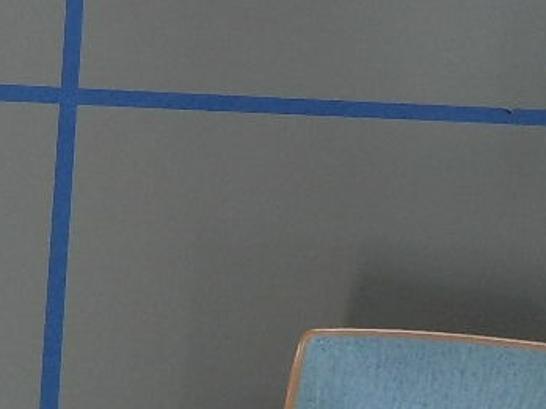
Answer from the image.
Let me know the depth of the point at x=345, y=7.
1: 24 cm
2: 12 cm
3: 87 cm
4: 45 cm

4

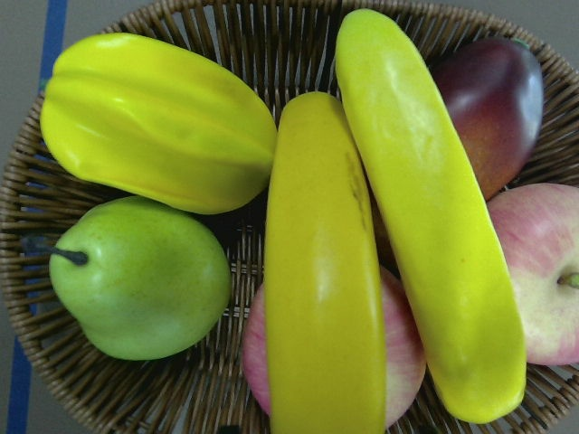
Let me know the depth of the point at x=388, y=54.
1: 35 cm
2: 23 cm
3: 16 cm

3

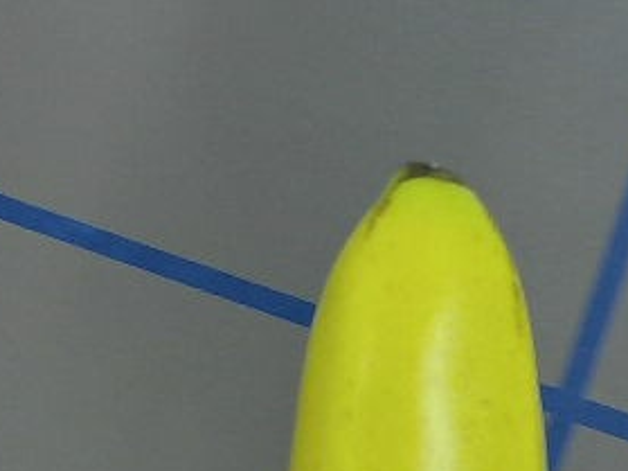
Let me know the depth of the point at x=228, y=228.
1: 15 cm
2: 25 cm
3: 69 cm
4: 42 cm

4

